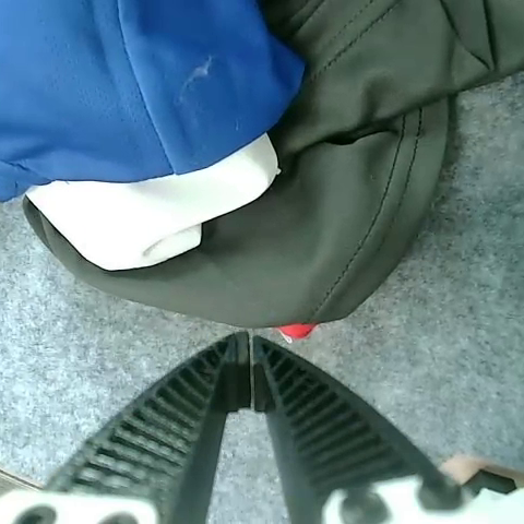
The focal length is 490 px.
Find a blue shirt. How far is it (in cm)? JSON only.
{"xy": [94, 88], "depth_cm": 14.0}
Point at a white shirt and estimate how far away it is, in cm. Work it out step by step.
Position in the image: (159, 213)
Opposite edges: (61, 233), (268, 186)
Size in pixels = sqrt((268 - 61)^2 + (233 - 186)^2) = 212 px
Real size: about 8.4 cm
Distance from the camera = focal length * real size / size in pixels = 490 * 8.4 / 212 = 19.4 cm
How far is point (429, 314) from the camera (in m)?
0.207
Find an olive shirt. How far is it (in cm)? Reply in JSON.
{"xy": [366, 197], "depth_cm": 17.8}
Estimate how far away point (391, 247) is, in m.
0.182
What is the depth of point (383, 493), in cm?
7.4
